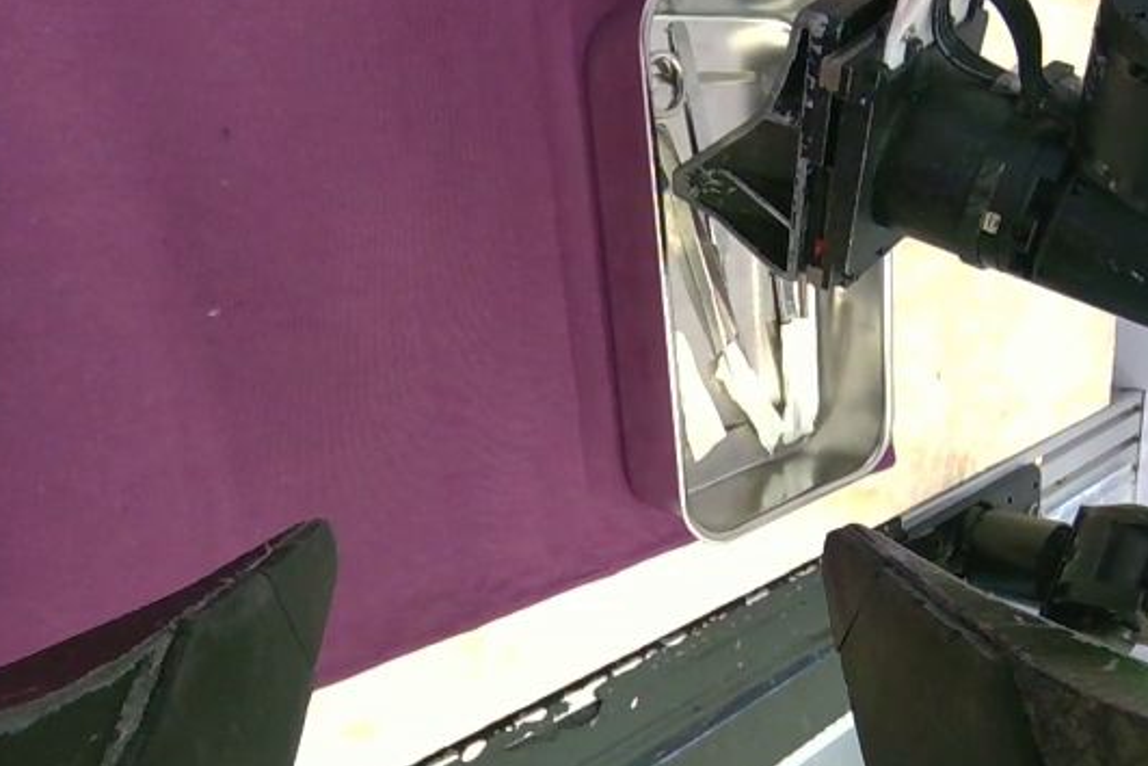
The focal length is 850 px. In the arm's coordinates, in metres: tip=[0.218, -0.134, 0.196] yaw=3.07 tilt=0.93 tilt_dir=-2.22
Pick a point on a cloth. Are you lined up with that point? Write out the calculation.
Cloth: at (234, 204)
Where the gripper would land if lowered straight down: (277, 438)
Error right in the picture ≈ -0.012 m
Error up in the picture ≈ 0.079 m
Picture right, in the arm's axes = (cos(yaw), sin(yaw)) = (cos(3.07), sin(3.07)) = (-0.997, 0.072)
Picture up, in the arm's axes = (-sin(yaw), cos(yaw)) = (-0.072, -0.997)
Move = error right * picture right + error up * picture up = -0.012 * (-0.997, 0.072) + 0.079 * (-0.072, -0.997) = (0.006, -0.080) m
New position = tip + move = (0.218, -0.134) + (0.006, -0.080) = (0.224, -0.214) m
Distance to move = sqrt(0.006^2 + (-0.080)^2) = 0.080 m
Lined up (within 0.02 m)? 0.080 >= 0.02, so no
